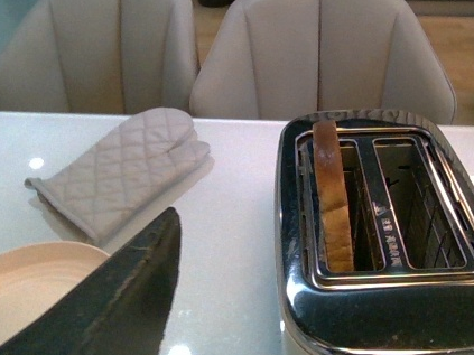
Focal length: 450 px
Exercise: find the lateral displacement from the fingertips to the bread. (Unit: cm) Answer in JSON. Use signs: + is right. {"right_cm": 1.6}
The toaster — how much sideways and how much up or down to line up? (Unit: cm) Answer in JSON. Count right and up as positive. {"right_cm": 4.8, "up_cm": -15.2}
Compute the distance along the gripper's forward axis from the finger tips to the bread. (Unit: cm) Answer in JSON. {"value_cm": 17.2}
